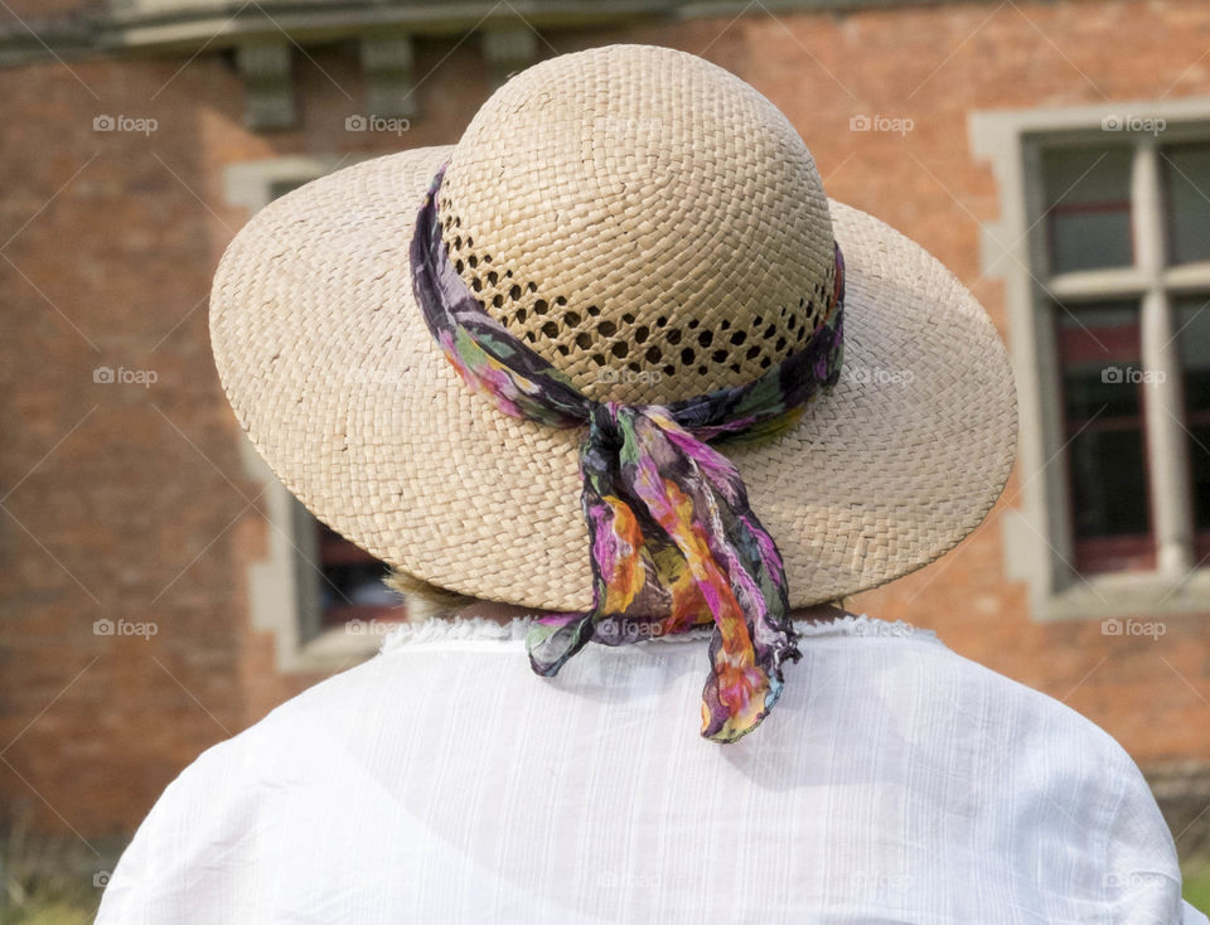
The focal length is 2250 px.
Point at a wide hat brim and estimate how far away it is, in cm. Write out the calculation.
Pixel: (519, 475)
Edge pixels: (217, 362), (1011, 463)
Span in pixels = √((1011 - 217)² + (463 - 362)²) = 800 px
Actual span ≈ 40.3 cm
Distance = focal length × actual span / span in pixels = 2250 × 40.3 / 800 = 113.3 cm
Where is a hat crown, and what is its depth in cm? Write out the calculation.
Pixel: (639, 223)
Edge pixels: (461, 140), (824, 310)
Span in pixels = √((824 - 461)² + (310 - 140)²) = 401 px
Actual span ≈ 18.6 cm
Distance = focal length × actual span / span in pixels = 2250 × 18.6 / 401 = 104.4 cm
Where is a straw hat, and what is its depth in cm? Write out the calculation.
Pixel: (627, 310)
Edge pixels: (211, 304), (1005, 367)
Span in pixels = √((1005 - 211)² + (367 - 304)²) = 796 px
Actual span ≈ 38.2 cm
Distance = focal length × actual span / span in pixels = 2250 × 38.2 / 796 = 108.0 cm
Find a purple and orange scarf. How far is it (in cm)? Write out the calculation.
Pixel: (653, 494)
Edge pixels: (431, 187), (779, 691)
Span in pixels = √((779 - 431)² + (691 - 187)²) = 612 px
Actual span ≈ 28.0 cm
Distance = focal length × actual span / span in pixels = 2250 × 28.0 / 612 = 102.9 cm
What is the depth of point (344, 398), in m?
1.118
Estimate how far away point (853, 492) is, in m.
1.106
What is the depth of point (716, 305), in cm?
104.3
